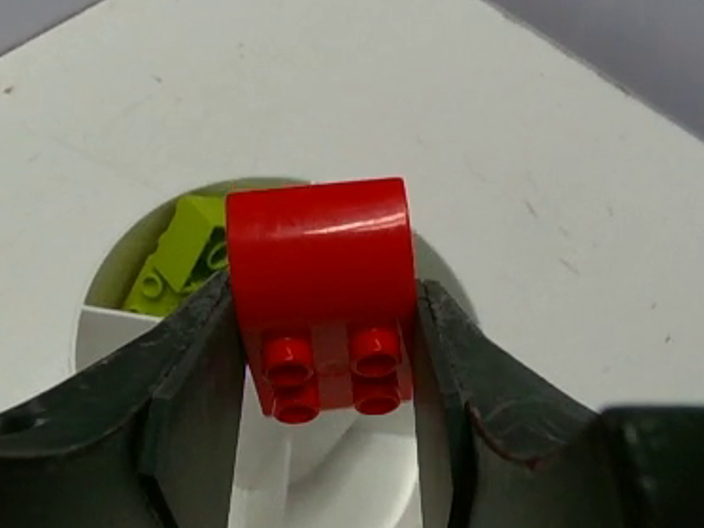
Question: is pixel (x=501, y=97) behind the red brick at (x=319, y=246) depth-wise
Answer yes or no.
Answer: Yes.

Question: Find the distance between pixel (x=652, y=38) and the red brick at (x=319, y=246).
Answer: 53.9 cm.

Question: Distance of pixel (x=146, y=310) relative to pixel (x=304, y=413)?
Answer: 15.1 cm.

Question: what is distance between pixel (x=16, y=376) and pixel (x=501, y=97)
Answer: 35.4 cm.

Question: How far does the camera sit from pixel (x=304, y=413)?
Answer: 14.9 cm.

